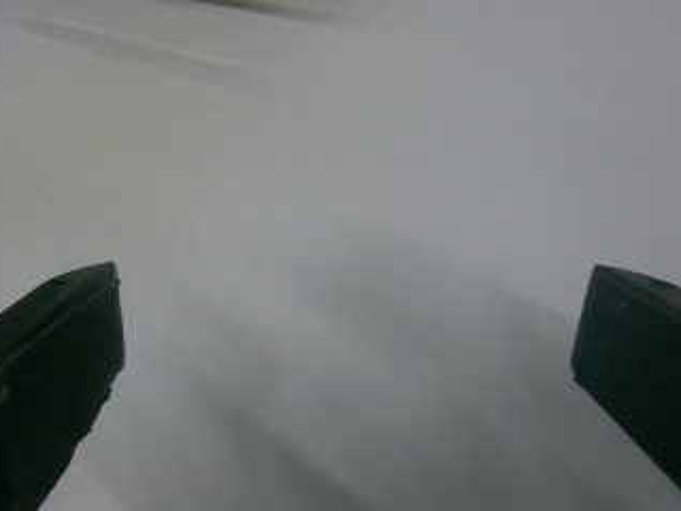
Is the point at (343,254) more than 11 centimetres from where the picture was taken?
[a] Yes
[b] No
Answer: a
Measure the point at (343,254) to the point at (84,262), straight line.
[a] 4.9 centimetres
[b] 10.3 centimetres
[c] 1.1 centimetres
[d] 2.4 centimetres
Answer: b
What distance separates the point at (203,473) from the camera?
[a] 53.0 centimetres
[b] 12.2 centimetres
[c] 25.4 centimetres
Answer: b
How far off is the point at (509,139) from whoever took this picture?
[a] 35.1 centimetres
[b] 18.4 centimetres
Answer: b
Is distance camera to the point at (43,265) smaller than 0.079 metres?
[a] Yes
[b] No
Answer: b
